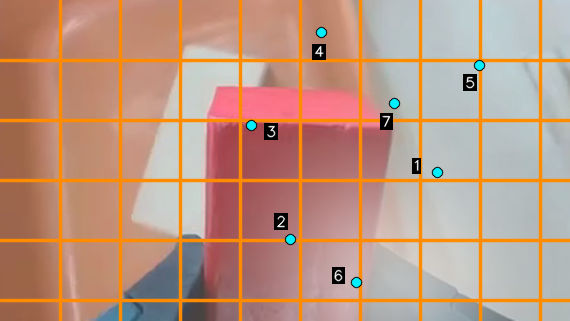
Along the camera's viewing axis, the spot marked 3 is 7cm out.
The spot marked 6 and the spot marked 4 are 12cm apart.
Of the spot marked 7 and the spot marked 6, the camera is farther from the spot marked 7.
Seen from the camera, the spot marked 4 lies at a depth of 18cm.
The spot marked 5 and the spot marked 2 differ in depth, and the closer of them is the spot marked 2.
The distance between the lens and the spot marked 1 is 17cm.
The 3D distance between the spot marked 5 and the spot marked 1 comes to 4cm.
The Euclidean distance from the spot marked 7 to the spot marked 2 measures 11cm.
